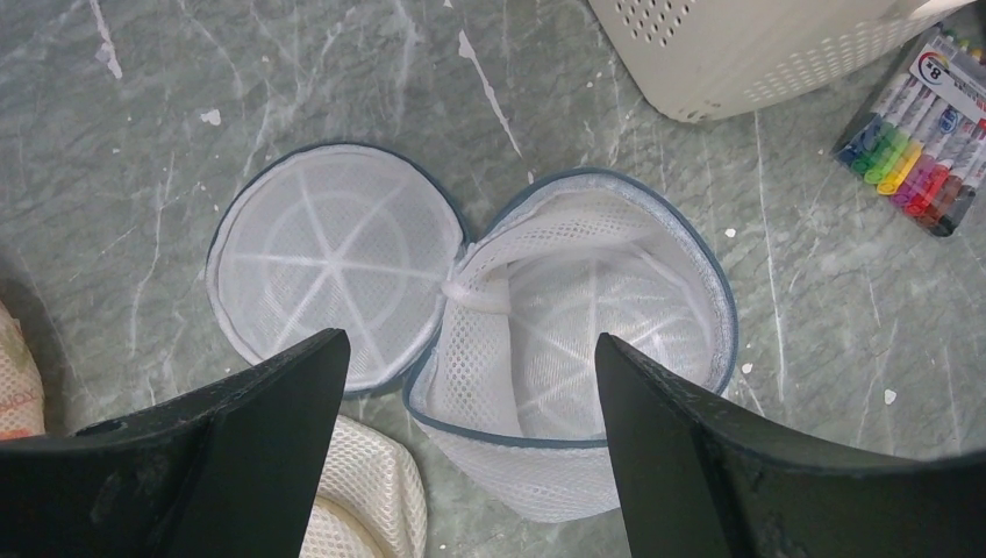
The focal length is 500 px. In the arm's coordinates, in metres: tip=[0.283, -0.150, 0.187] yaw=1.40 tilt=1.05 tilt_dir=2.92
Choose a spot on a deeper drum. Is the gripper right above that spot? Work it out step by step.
Deeper drum: at (581, 349)
Going straight down, the gripper lands at: (460, 351)
Error right in the picture ≈ 0.081 m
Error up in the picture ≈ 0.004 m
Picture right, in the arm's axes = (cos(yaw), sin(yaw)) = (cos(1.40), sin(1.40)) = (0.170, 0.985)
Picture up, in the arm's axes = (-sin(yaw), cos(yaw)) = (-0.985, 0.170)
Move = error right * picture right + error up * picture up = 0.081 * (0.170, 0.985) + 0.004 * (-0.985, 0.170) = (0.010, 0.080) m
New position = tip + move = (0.283, -0.150) + (0.010, 0.080) = (0.293, -0.070) m
Length of the move = sqrt(0.010^2 + 0.080^2) = 0.081 m
Lined up (within 0.02 m)? 0.081 >= 0.02, so no
